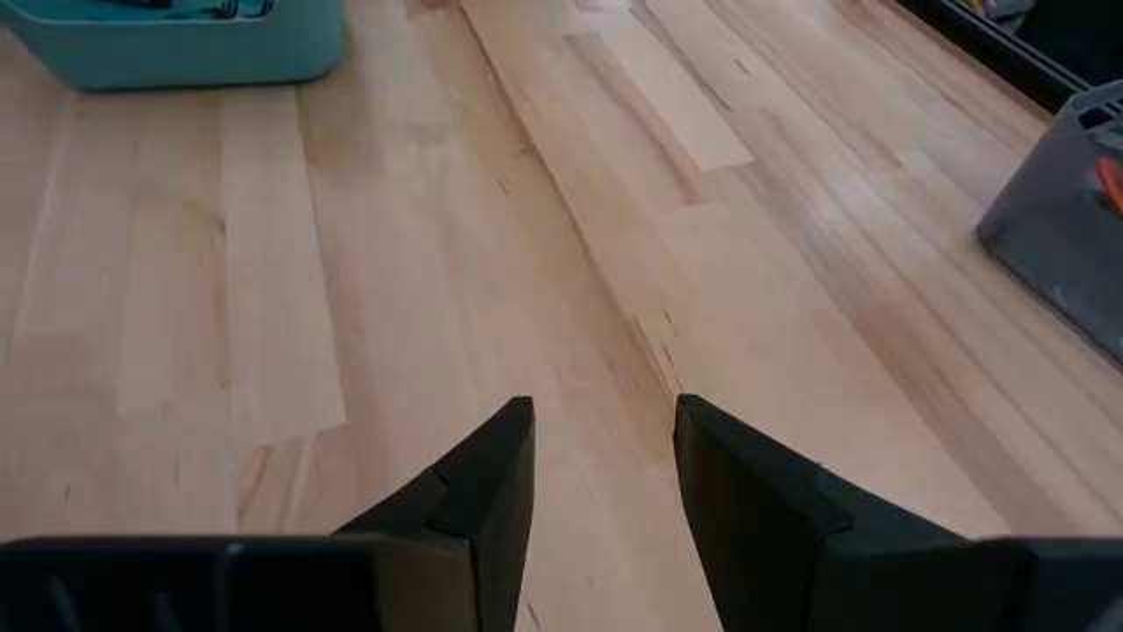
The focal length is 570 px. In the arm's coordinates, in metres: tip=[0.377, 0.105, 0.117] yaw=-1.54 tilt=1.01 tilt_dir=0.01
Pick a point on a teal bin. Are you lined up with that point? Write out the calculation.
Teal bin: at (111, 44)
Spot straight below the gripper: (573, 580)
Gap right in the image ≈ -0.270 m
Gap up in the image ≈ 0.275 m
Image right, in the arm's axes = (cos(yaw), sin(yaw)) = (cos(-1.54), sin(-1.54)) = (0.031, -1.000)
Image up, in the arm's axes = (-sin(yaw), cos(yaw)) = (1.000, 0.031)
Move = gap right * image right + gap up * image up = -0.270 * (0.031, -1.000) + 0.275 * (1.000, 0.031) = (0.267, 0.279) m
Target = tip + move = (0.377, 0.105) + (0.267, 0.279) = (0.644, 0.384) m
Length of the move = sqrt(0.267^2 + 0.279^2) = 0.386 m
Lined up (within 0.02 m)? 0.386 >= 0.02, so no
